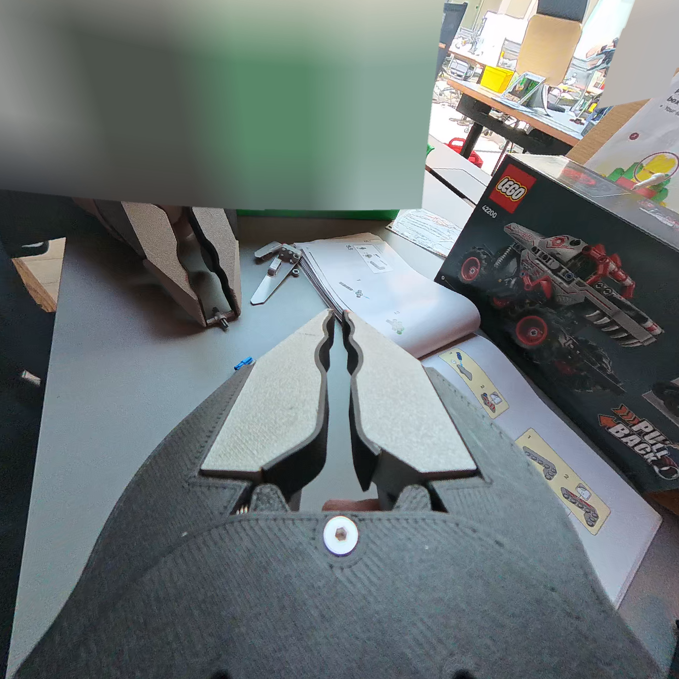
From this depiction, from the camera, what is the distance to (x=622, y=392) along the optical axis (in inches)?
8.52

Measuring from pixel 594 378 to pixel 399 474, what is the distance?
0.25 meters

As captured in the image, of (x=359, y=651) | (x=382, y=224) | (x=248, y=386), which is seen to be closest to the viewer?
(x=359, y=651)

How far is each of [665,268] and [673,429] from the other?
0.11 meters

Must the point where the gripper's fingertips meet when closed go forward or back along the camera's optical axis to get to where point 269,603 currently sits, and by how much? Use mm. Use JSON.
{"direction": "back", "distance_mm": 111}

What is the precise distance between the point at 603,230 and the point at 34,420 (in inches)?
17.73

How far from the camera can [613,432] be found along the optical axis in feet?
0.75

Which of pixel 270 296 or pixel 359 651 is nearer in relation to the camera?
pixel 359 651

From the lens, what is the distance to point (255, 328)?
25.2cm

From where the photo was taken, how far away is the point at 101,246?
279 mm

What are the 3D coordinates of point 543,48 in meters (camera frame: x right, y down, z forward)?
(1.059, -1.512, 1.483)

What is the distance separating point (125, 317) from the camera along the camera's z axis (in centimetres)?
23.4

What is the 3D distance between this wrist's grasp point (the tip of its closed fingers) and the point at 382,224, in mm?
310

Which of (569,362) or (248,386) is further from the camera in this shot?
(569,362)

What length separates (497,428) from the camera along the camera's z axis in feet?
0.24

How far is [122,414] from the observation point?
18.8 cm

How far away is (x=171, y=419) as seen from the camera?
0.627ft

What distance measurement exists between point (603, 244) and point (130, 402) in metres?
0.35

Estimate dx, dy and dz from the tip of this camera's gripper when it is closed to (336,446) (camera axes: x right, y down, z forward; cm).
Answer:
(-0.1, 8.9, 4.8)

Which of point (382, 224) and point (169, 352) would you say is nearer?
point (169, 352)

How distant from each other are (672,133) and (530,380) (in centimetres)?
27.0

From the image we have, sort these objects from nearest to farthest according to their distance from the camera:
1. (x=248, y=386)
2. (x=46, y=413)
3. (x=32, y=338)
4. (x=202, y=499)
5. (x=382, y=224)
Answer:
1. (x=202, y=499)
2. (x=248, y=386)
3. (x=46, y=413)
4. (x=32, y=338)
5. (x=382, y=224)

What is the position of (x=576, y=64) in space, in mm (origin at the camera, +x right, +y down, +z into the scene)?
(2038, -2369, 2452)

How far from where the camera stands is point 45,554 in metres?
0.14

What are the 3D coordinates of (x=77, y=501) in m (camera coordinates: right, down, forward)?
(-0.143, 0.088, 0.155)

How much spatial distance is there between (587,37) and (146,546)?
15.833 feet

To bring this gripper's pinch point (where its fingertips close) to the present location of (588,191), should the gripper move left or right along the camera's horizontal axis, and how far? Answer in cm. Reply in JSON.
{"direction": "right", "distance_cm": 19.0}
